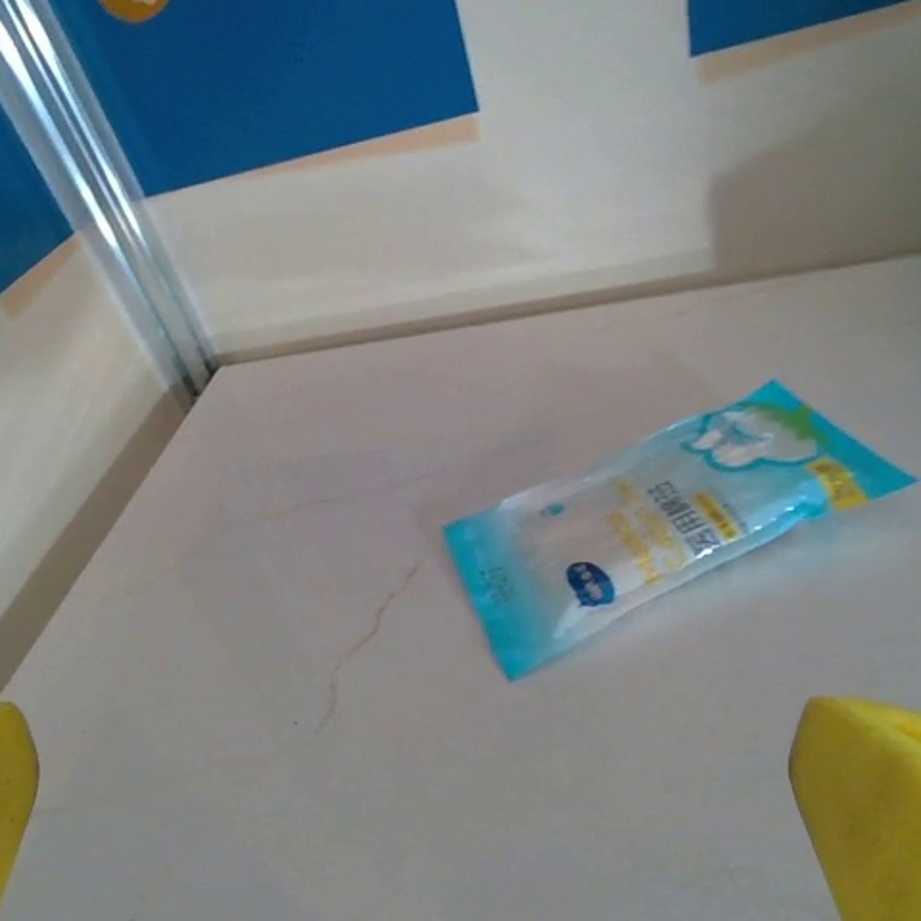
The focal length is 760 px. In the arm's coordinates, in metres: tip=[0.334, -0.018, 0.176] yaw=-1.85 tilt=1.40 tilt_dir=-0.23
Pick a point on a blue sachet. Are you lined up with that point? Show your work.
Blue sachet: at (676, 519)
Going straight down, the gripper lands: below the image
Error right in the image ≈ 0.076 m
Error up in the image ≈ 0.182 m
Image right, in the arm's axes = (cos(yaw), sin(yaw)) = (cos(-1.85), sin(-1.85)) = (-0.276, -0.961)
Image up, in the arm's axes = (-sin(yaw), cos(yaw)) = (0.961, -0.276)
Move = error right × image right + error up × image up = 0.076 × (-0.276, -0.961) + 0.182 × (0.961, -0.276) = (0.154, -0.123) m
New position = tip + move = (0.334, -0.018) + (0.154, -0.123) = (0.488, -0.141) m
Distance to move = √(0.154² + (-0.123)²) = 0.197 m
Lined up (within 0.02 m)? 0.197 ≥ 0.02, so no
